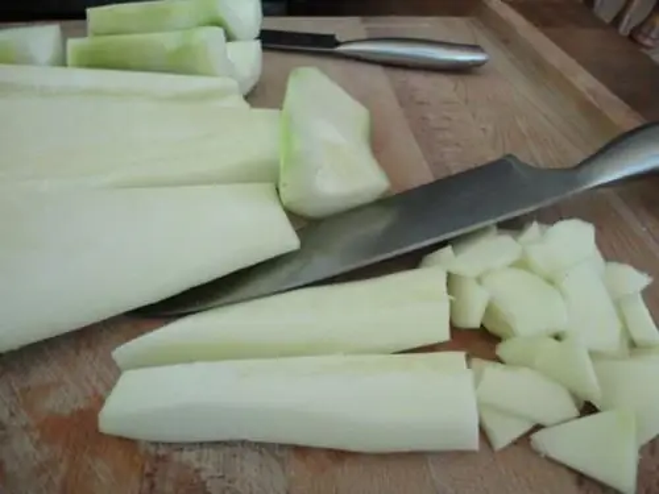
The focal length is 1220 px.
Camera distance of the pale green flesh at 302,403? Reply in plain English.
Along the camera's viewing axis, the pale green flesh at 302,403 is 20.6 in out.
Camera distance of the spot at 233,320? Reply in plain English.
Along the camera's viewing axis, the spot at 233,320 is 21.8 in out.
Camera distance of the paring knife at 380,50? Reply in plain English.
Along the camera's viewing axis, the paring knife at 380,50 is 30.6 in out.
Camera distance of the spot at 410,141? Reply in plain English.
Along the camera's viewing axis, the spot at 410,141 is 27.5 in out.
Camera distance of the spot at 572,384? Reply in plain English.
Along the camera's viewing axis, the spot at 572,384 is 21.4 in out.
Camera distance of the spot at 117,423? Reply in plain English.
Along the camera's viewing axis, the spot at 117,423 is 20.6 in out.
